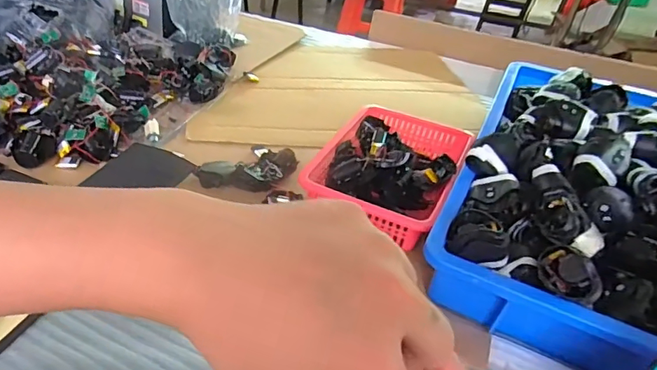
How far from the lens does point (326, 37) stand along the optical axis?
1.19m

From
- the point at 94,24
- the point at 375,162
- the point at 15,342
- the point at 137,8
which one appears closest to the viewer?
the point at 15,342

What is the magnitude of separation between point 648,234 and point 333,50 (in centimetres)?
76.3

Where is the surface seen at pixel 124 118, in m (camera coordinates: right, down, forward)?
(-0.302, -0.098, 0.666)

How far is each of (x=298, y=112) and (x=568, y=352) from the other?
555 mm

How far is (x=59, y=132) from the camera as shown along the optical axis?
63.1cm

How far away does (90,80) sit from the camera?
694 mm

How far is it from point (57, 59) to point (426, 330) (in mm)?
734

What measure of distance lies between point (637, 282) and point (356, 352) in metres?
0.40

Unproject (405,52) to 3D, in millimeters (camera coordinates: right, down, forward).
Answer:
(164, -302, 1164)

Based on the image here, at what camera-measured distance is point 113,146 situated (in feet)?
2.14

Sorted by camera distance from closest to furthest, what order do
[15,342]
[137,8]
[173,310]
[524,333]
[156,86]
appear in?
1. [173,310]
2. [15,342]
3. [524,333]
4. [156,86]
5. [137,8]

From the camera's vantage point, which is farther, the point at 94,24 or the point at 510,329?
the point at 94,24

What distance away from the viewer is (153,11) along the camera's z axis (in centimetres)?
98.9

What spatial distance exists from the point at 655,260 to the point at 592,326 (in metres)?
0.10

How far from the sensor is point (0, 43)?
0.72 metres

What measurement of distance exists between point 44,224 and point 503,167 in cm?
52.7

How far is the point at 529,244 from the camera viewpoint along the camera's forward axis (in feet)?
1.75

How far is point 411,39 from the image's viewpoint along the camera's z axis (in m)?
1.22

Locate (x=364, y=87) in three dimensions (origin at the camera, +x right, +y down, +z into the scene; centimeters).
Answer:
(6.1, -18.9, 97.3)

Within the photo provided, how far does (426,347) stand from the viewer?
0.677ft

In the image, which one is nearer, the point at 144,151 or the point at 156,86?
the point at 144,151

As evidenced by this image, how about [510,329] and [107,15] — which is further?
[107,15]
